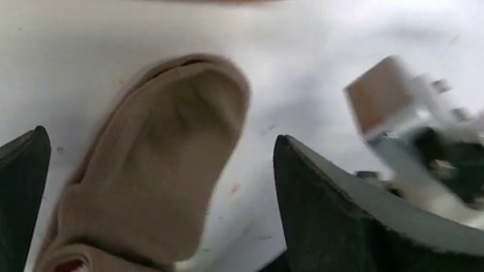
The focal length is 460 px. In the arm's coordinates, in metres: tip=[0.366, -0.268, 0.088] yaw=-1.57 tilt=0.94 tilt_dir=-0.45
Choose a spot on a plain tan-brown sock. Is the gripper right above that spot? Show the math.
Plain tan-brown sock: at (135, 201)
Where the gripper would land: (86, 116)
Gap right in the picture ≈ 0.021 m
Gap up in the picture ≈ -0.042 m
Picture right, in the arm's axes = (cos(yaw), sin(yaw)) = (cos(-1.57), sin(-1.57)) = (0.001, -1.000)
Picture up, in the arm's axes = (-sin(yaw), cos(yaw)) = (1.000, 0.001)
Move = gap right · picture right + gap up · picture up = 0.021 · (0.001, -1.000) + (-0.042) · (1.000, 0.001) = (-0.042, -0.021) m
Goal = tip + move = (0.366, -0.268) + (-0.042, -0.021) = (0.324, -0.289) m
Length of the move = √((-0.042)² + (-0.021)²) = 0.047 m
Lined up (within 0.02 m)? 0.047 ≥ 0.02, so no
